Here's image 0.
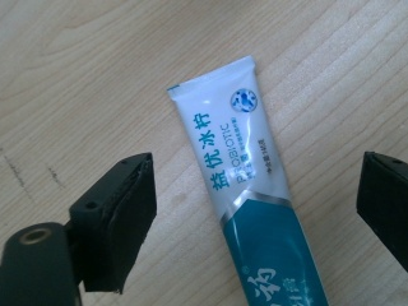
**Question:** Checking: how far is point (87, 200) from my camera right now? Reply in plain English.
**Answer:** Point (87, 200) lies at roughly 2.8 inches from the camera.

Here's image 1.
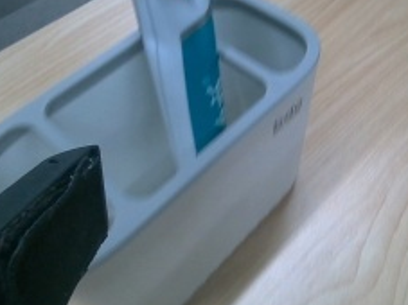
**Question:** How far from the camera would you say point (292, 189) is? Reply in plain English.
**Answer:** Point (292, 189) appears at a camera distance of 9.9 inches.

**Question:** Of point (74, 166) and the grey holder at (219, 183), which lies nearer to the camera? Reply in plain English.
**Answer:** Between point (74, 166) and the grey holder at (219, 183), the one closer to the camera is point (74, 166).

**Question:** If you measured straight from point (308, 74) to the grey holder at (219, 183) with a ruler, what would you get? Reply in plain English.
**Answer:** From point (308, 74) to the grey holder at (219, 183) it is 2.3 inches.

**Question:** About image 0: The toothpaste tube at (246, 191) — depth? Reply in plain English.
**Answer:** Relative to the camera, the toothpaste tube at (246, 191) sits at a depth of 4.8 inches.

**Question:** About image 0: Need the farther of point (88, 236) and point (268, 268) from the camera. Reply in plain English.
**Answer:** Of point (88, 236) and point (268, 268), the more distant from the viewpoint is point (268, 268).

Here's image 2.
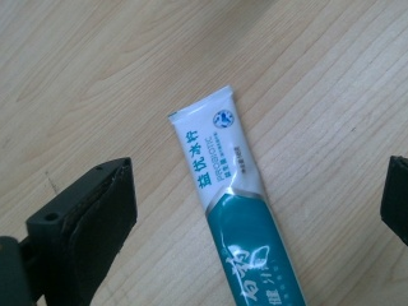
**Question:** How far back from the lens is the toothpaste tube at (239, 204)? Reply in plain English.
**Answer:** Seen from the camera, the toothpaste tube at (239, 204) lies at a depth of 5.8 inches.

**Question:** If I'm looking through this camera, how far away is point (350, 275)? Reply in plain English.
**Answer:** The estimated depth of point (350, 275) from the camera is 5.4 inches.

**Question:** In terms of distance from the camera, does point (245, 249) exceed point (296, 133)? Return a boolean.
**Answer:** False

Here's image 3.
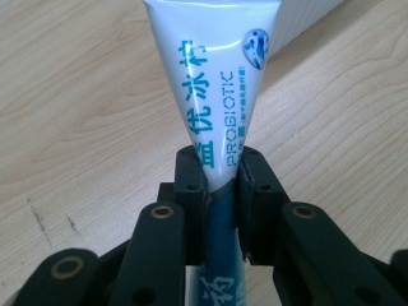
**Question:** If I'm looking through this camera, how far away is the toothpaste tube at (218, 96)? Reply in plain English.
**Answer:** From the lens, the toothpaste tube at (218, 96) is about 3.2 inches away.

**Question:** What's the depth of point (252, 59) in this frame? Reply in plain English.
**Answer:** The estimated depth of point (252, 59) from the camera is 3.2 inches.

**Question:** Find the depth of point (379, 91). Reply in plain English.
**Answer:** From the lens, point (379, 91) is about 9.0 inches away.

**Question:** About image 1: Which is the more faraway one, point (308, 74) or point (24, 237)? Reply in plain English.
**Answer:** In terms of distance to the camera, between point (308, 74) and point (24, 237) the larger belongs to point (308, 74).

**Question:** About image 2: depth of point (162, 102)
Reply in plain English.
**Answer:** Seen from the camera, point (162, 102) lies at a depth of 8.0 inches.

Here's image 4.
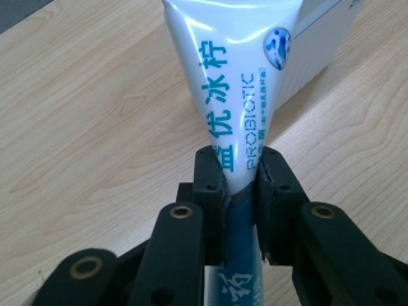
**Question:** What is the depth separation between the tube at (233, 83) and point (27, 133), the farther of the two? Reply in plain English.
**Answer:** From the viewpoint, point (27, 133) is farther than the tube at (233, 83) by approximately 7.7 inches.

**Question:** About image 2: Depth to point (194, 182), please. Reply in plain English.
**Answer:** The depth of point (194, 182) is 6.4 inches.

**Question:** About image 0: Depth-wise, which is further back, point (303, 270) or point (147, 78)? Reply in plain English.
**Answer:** Comparing how far point (303, 270) and point (147, 78) are from the camera, the farther is point (147, 78).

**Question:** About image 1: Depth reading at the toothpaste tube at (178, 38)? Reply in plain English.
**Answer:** Relative to the camera, the toothpaste tube at (178, 38) sits at a depth of 6.3 inches.

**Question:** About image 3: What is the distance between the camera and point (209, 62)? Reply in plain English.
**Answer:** The estimated depth of point (209, 62) from the camera is 3.1 inches.

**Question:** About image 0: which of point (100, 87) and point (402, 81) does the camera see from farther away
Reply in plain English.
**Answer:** Depth comparison of point (100, 87) and point (402, 81): the farther is point (100, 87).

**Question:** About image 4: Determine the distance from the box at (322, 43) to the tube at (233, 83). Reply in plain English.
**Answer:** Going straight from the box at (322, 43) to the tube at (233, 83) covers 6.1 inches.

